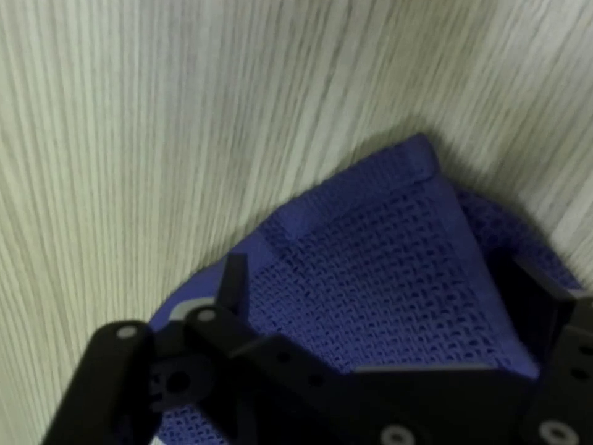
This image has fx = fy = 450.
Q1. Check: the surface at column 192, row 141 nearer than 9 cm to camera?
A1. nope

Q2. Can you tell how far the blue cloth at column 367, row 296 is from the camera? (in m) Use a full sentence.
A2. The blue cloth at column 367, row 296 lies at roughly 0.177 m from the camera.

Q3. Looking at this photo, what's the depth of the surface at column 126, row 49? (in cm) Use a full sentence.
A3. The surface at column 126, row 49 is at a depth of 16.2 cm.

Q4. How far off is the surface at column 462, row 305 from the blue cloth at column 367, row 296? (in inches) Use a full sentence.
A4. The vector from the blue cloth at column 367, row 296 to the surface at column 462, row 305 has a length of 1.4 in.

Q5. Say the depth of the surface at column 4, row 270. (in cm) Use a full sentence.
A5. The surface at column 4, row 270 is at a depth of 26.2 cm.

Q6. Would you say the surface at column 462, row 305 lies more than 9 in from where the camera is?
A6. nope

